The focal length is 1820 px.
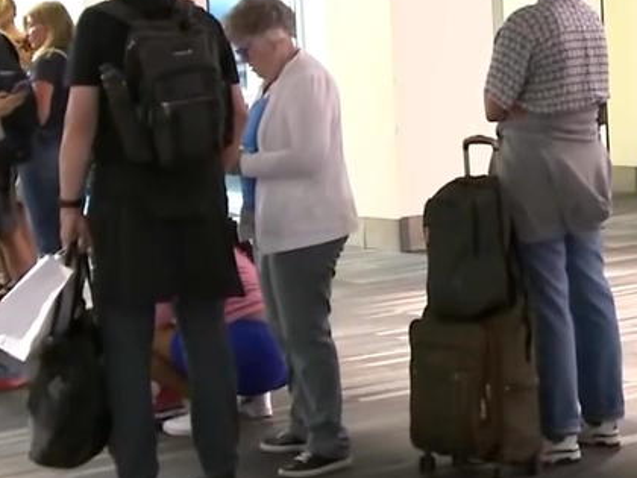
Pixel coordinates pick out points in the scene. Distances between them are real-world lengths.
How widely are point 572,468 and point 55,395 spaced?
1448 mm

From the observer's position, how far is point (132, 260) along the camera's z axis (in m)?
4.60

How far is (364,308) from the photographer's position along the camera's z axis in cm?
822

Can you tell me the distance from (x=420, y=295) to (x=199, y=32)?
4.08 meters

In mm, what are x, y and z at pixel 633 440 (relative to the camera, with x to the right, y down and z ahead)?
(939, 604, 5394)

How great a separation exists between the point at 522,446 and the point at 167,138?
4.26 feet

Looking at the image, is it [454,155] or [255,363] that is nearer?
[255,363]

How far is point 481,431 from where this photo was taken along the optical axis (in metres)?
4.89

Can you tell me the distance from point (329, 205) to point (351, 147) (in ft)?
17.8

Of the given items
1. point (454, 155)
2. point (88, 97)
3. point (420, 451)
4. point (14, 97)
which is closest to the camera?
point (88, 97)

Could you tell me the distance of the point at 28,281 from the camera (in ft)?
15.9

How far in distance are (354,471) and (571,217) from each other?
98 centimetres

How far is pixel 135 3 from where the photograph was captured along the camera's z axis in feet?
15.1

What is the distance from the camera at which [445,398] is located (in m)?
4.93

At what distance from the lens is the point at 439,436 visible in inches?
196

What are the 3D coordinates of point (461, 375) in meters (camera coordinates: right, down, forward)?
(0.38, 0.37, 4.86)

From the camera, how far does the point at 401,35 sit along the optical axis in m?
9.93

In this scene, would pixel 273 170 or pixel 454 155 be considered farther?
pixel 454 155

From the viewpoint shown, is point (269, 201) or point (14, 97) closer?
point (269, 201)

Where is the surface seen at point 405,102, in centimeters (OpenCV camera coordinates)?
(48, -75, 1002)

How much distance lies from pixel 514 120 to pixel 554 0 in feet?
1.14

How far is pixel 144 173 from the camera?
4.60 m

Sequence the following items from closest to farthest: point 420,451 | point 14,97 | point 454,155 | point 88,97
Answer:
1. point 88,97
2. point 420,451
3. point 14,97
4. point 454,155
